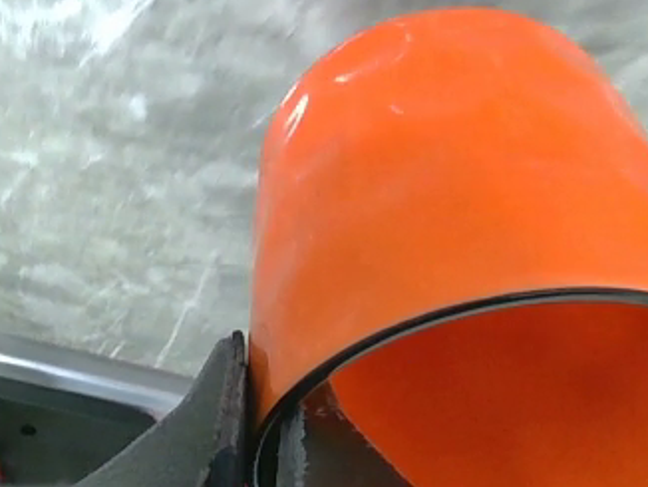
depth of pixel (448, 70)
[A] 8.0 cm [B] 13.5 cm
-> B
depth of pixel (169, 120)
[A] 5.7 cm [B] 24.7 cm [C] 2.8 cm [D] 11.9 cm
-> B
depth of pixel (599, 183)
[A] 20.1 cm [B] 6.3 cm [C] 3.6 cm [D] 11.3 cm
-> D
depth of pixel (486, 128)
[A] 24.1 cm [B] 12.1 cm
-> B
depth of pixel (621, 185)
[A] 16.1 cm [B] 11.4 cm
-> B
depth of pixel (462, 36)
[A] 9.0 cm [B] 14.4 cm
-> B
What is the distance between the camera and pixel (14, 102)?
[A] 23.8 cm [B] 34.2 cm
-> A
